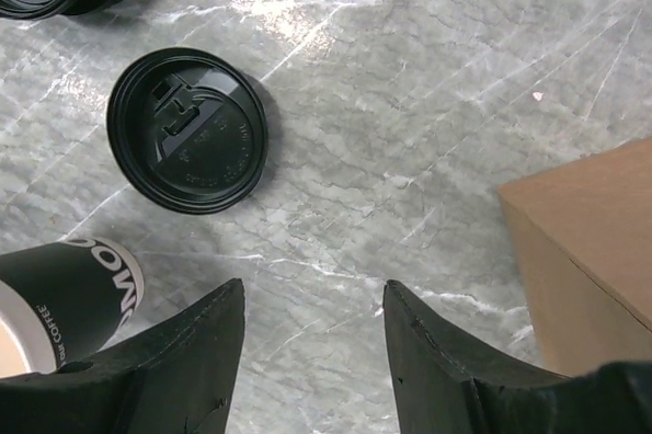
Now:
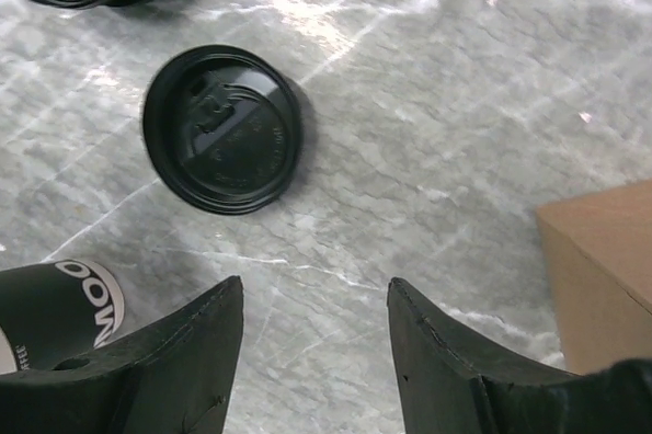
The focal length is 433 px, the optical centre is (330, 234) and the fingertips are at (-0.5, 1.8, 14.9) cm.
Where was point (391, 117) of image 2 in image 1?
[352, 108]
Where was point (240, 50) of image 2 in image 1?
[200, 52]
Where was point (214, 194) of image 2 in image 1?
[185, 195]
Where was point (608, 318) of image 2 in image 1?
[562, 286]
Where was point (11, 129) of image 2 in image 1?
out of view
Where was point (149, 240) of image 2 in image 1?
[126, 245]
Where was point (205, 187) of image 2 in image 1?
[176, 189]
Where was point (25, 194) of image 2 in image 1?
out of view
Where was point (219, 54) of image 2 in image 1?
[179, 56]
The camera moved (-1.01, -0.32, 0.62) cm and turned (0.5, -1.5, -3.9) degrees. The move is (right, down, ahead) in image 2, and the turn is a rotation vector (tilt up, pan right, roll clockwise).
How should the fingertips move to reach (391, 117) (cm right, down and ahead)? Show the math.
Same point in image 1: (352, 108)
Lens distortion: small, but the shift is too small to rely on once the turn is undone
Estimated depth: about 23.9 cm
Right of the camera = (x - centre x) * depth / focal length = (391 - 330) * 23.9 / 433 = 3.4 cm
Down from the camera = (y - centre y) * depth / focal length = (117 - 234) * 23.9 / 433 = -6.5 cm
Offset = (right, down, depth) - fingertips = (3.4, -6.5, 23.9) - (-0.5, 1.8, 14.9) = (3.9, -8.3, 9.0) cm
Is that point where the fingertips would close? no
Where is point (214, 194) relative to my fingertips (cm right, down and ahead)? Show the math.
Same point in image 1: (185, 195)
Lens distortion: small
Corrected for the turn = (185, 195) rotated by (-0.5, 1.5, 3.9) degrees = (200, 190)
Disparity in x = 200 - 214 = -14 px
Pixels from centre = 200 - 330 = -130 px
Depth = (focal length * move right - pixels from centre * move ahead) / disparity = (433 * (-1.01) - (-130) * 0.62) / (-14) = (-437.33 - (-80.6)) / (-14) = -356.73 / (-14) = 25.5 cm
Right of the camera = (x - centre x) * depth / focal length = (214 - 330) * 25.5 / 433 = -6.8 cm
Down from the camera = (y - centre y) * depth / focal length = (194 - 234) * 25.5 / 433 = -2.4 cm
Offset = (right, down, depth) - fingertips = (-6.8, -2.4, 25.5) - (-0.5, 1.8, 14.9) = (-6.3, -4.2, 10.6) cm
Is that point where the fingertips would close? no
